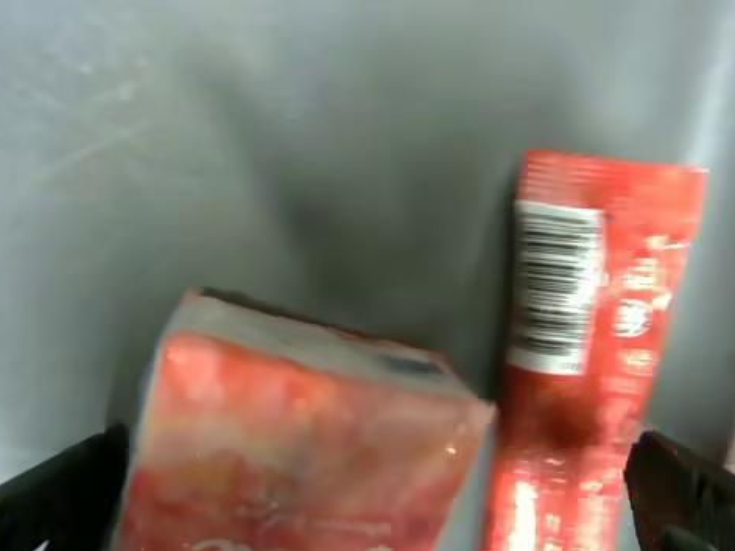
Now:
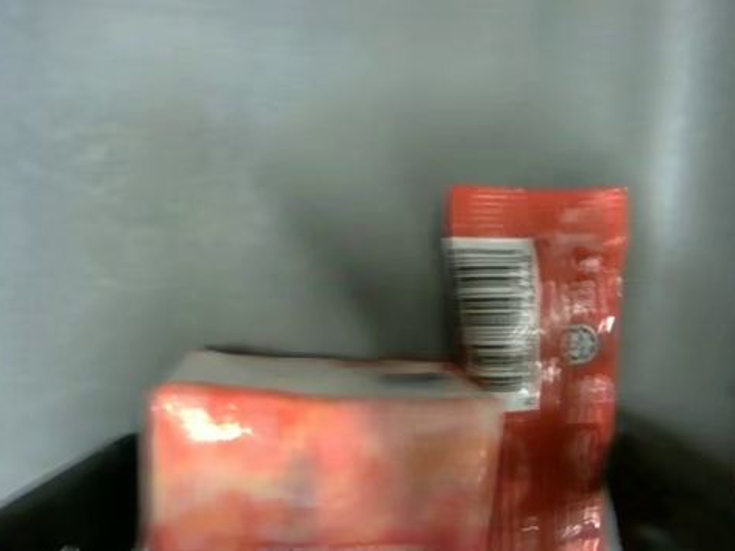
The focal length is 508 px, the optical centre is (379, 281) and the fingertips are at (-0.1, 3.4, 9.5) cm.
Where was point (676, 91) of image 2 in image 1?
[719, 71]
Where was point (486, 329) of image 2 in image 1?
[544, 294]
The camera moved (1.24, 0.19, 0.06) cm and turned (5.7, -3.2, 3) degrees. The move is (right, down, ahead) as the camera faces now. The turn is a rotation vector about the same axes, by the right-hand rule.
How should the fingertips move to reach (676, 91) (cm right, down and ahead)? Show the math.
In image 1: (719, 71)
Lens distortion: small
Corrected for the turn = (719, 71) rotated by (-5.7, 3.2, -3) degrees = (737, 103)
Shift in x = 737 - 676 = 61 px
Pixels from centre = 737 - 379 = 358 px
Depth = (focal length × move right - pixels from centre × move ahead) / shift = (508 × 1.24 - 358 × 0.06) / 61 = (629.92 - 21.48) / 61 = 608.44 / 61 = 10.0 cm
Right of the camera = (x - centre x) × depth / focal length = (676 - 379) × 10.0 / 508 = 5.8 cm
Down from the camera = (y - centre y) × depth / focal length = (91 - 281) × 10.0 / 508 = -3.7 cm
From the fingertips = (right, down, depth) - fingertips = (5.8, -3.7, 10.0) - (-0.1, 3.4, 9.5) = (5.9, -7.1, 0.5) cm
If I closed now, would that point be between the fingertips? no
